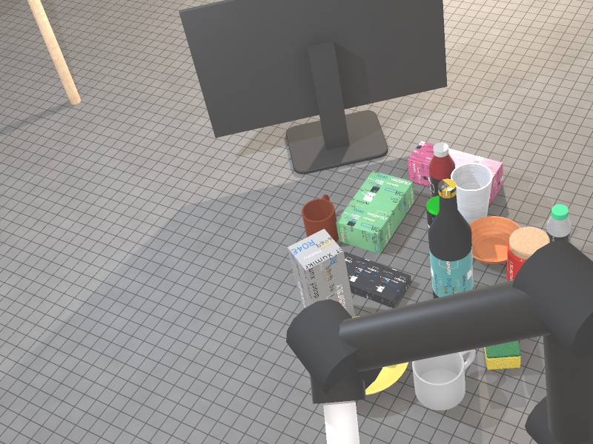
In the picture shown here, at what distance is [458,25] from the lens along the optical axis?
235.6 cm

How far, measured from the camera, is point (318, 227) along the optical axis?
1.831 metres

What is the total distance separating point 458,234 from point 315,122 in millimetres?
684

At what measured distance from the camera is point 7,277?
1.962m

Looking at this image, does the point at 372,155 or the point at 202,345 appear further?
the point at 372,155

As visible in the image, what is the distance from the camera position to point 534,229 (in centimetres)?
165.7

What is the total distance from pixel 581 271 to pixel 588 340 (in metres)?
0.078

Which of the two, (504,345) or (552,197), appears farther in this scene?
(552,197)

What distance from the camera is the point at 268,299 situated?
1.801 meters

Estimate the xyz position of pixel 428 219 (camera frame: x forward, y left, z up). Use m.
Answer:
(1.738, -0.254, 0.005)

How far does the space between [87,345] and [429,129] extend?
35.51 inches

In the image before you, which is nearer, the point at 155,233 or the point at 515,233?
the point at 515,233

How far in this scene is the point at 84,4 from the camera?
8.997 feet

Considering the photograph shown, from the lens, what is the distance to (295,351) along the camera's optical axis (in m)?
1.239

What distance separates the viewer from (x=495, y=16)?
7.734 feet

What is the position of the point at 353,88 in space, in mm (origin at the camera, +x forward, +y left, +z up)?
(1997, -125, 296)

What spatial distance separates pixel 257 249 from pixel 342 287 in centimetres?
32.3

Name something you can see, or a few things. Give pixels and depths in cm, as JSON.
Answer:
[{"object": "cup", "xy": [475, 199], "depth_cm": 178.5}, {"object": "mug", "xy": [320, 217], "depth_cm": 190.1}]
